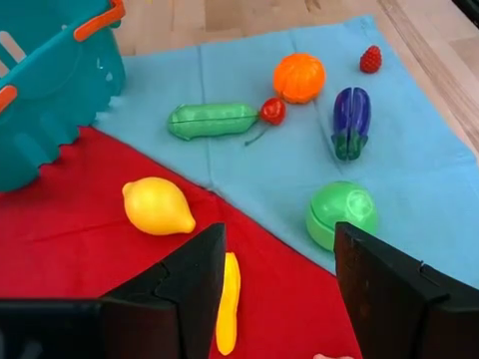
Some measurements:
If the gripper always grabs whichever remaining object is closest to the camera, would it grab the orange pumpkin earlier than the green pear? no
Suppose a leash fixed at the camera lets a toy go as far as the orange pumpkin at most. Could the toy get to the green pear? yes
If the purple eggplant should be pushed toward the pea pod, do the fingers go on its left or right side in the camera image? right
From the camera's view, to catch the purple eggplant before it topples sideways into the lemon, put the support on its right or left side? left
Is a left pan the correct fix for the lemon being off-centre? yes
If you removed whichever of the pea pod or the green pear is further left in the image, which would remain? the green pear
